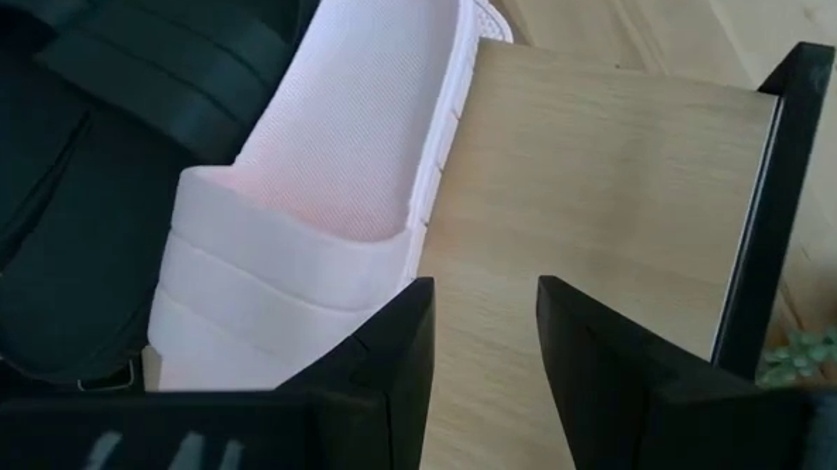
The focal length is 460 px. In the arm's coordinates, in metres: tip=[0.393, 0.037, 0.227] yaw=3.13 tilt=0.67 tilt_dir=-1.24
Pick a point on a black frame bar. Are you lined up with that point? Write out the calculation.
Black frame bar: pixel (798, 79)
Spot straight below the gripper: (525, 315)
Gap right in the picture ≈ 0.099 m
Gap up in the picture ≈ 0.076 m
Picture right, in the arm's axes = (cos(yaw), sin(yaw)) = (cos(3.13), sin(3.13)) = (-1.000, 0.012)
Picture up, in the arm's axes = (-sin(yaw), cos(yaw)) = (-0.012, -1.000)
Move = gap right × picture right + gap up × picture up = 0.099 × (-1.000, 0.012) + 0.076 × (-0.012, -1.000) = (-0.100, -0.075) m
Target = tip + move = (0.393, 0.037) + (-0.100, -0.075) = (0.293, -0.038) m
Length of the move = √((-0.100)² + (-0.075)²) = 0.125 m
Lined up (within 0.02 m)? 0.125 ≥ 0.02, so no
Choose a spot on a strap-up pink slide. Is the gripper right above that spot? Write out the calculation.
Strap-up pink slide: pixel (295, 243)
Spot straight below the gripper: (525, 315)
Gap right in the picture ≈ -0.068 m
Gap up in the picture ≈ 0.020 m
Picture right, in the arm's axes = (cos(yaw), sin(yaw)) = (cos(3.13), sin(3.13)) = (-1.000, 0.012)
Picture up, in the arm's axes = (-sin(yaw), cos(yaw)) = (-0.012, -1.000)
Move = gap right × picture right + gap up × picture up = -0.068 × (-1.000, 0.012) + 0.020 × (-0.012, -1.000) = (0.068, -0.021) m
Target = tip + move = (0.393, 0.037) + (0.068, -0.021) = (0.461, 0.016) m
Length of the move = √(0.068² + (-0.021)²) = 0.071 m
Lined up (within 0.02 m)? 0.071 ≥ 0.02, so no
